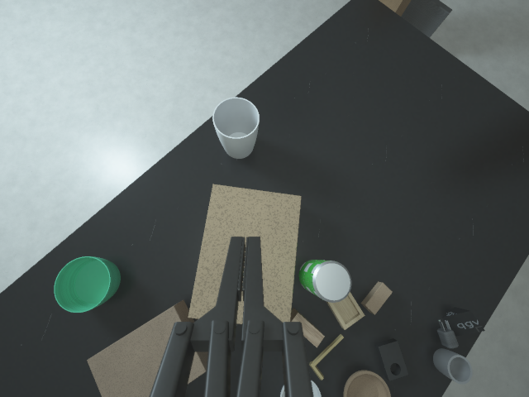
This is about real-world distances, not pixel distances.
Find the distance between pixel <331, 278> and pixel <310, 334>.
132 millimeters.
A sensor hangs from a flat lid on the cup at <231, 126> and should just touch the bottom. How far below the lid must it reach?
114 millimeters.
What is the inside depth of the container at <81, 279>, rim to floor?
43 millimeters.
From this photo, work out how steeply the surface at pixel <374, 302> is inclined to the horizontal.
1°.
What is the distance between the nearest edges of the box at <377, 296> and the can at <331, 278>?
80 millimeters.
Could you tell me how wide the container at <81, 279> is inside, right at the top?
94 millimeters.
